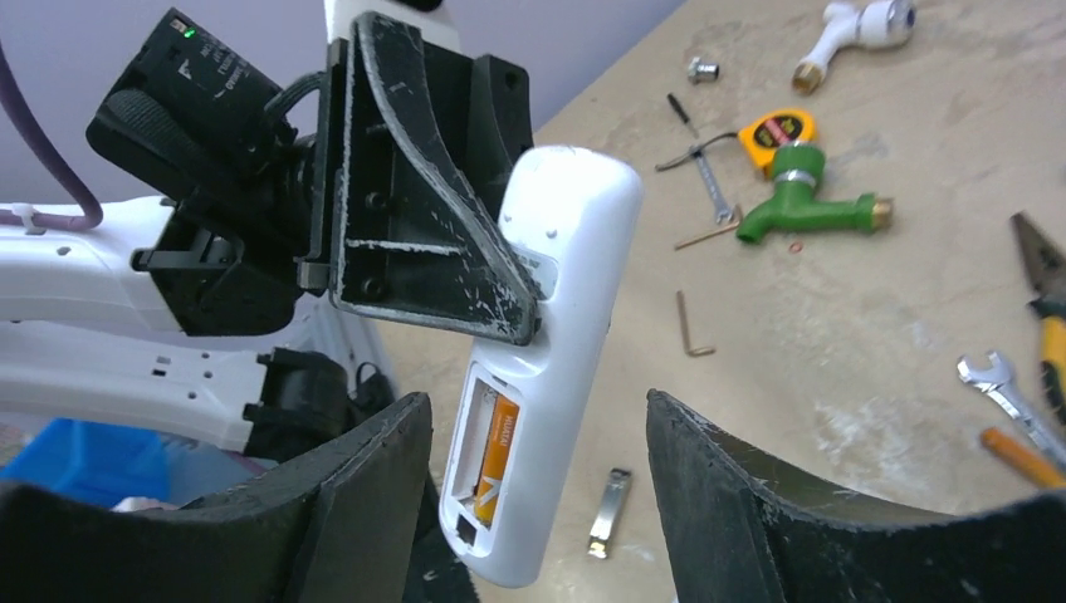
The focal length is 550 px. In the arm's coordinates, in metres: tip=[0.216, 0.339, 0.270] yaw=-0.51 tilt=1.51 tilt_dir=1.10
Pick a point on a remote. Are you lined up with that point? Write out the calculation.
Remote: pixel (566, 277)
Spot straight below the gripper: (558, 423)
Error right in the image ~ 0.018 m
Error up in the image ~ 0.026 m
Image right, in the arm's axes = (cos(yaw), sin(yaw)) = (cos(-0.51), sin(-0.51)) = (0.873, -0.488)
Image up, in the arm's axes = (-sin(yaw), cos(yaw)) = (0.488, 0.873)
Move = error right * image right + error up * image up = 0.018 * (0.873, -0.488) + 0.026 * (0.488, 0.873) = (0.028, 0.014) m
Target = tip + move = (0.216, 0.339) + (0.028, 0.014) = (0.244, 0.353) m
Distance to move = sqrt(0.028**2 + 0.014**2) = 0.031 m
Lined up (within 0.02 m)? 0.031 >= 0.02, so no
